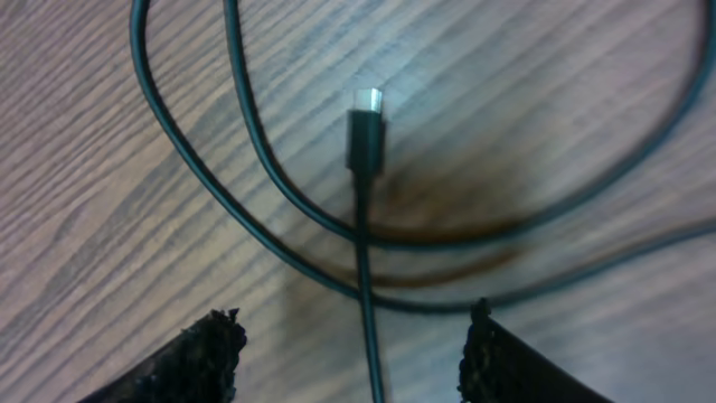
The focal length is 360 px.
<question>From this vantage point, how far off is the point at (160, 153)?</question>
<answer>5.9 in.</answer>
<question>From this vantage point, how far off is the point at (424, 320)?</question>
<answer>5.6 in.</answer>
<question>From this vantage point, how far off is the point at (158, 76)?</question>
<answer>5.7 in.</answer>
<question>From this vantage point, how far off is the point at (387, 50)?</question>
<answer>5.2 in.</answer>
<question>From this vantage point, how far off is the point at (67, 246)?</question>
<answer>6.4 in.</answer>
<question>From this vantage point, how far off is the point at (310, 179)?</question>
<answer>5.6 in.</answer>
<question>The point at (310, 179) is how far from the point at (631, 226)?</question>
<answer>4.6 in.</answer>
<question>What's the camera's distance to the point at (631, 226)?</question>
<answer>5.0 in.</answer>
